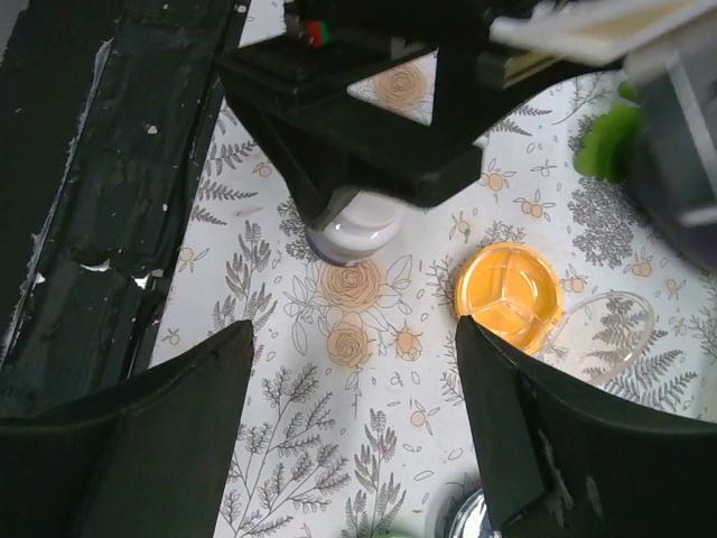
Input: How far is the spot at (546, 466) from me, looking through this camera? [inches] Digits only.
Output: 3.1
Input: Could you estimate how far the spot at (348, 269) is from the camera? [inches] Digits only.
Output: 11.3
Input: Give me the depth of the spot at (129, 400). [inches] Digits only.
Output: 3.2
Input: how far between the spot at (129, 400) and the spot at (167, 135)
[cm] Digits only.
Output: 24.6
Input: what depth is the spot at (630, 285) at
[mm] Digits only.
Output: 322
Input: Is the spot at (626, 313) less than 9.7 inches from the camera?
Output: no
